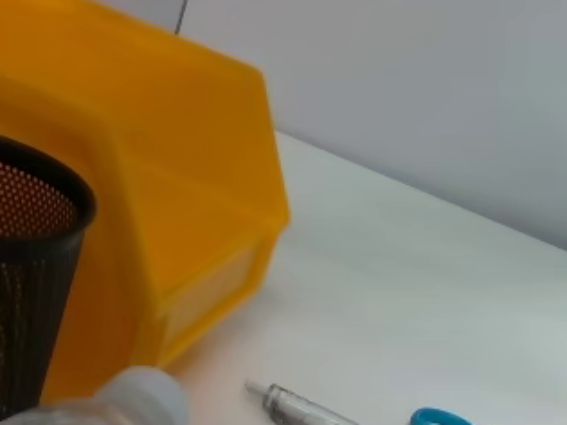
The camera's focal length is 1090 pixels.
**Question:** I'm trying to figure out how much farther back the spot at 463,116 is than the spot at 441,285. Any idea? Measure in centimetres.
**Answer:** The camera's distance to the spot at 463,116 is greater than its distance to the spot at 441,285 by 15.8 centimetres.

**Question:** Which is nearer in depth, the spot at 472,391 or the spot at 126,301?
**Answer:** Between the spot at 472,391 and the spot at 126,301, the one more in the foreground is the spot at 126,301.

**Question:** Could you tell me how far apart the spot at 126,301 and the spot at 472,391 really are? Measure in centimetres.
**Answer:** The 3D distance between the spot at 126,301 and the spot at 472,391 comes to 22.3 centimetres.

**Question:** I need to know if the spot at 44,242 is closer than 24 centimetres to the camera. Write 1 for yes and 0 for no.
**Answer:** 0

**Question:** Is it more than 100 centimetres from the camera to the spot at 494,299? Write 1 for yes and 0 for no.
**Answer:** 0

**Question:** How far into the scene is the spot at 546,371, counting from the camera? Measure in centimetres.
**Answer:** The spot at 546,371 is at a depth of 59.0 centimetres.

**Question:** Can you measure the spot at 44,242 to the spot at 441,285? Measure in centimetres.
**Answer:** The actual distance between the spot at 44,242 and the spot at 441,285 is close to 38.8 centimetres.

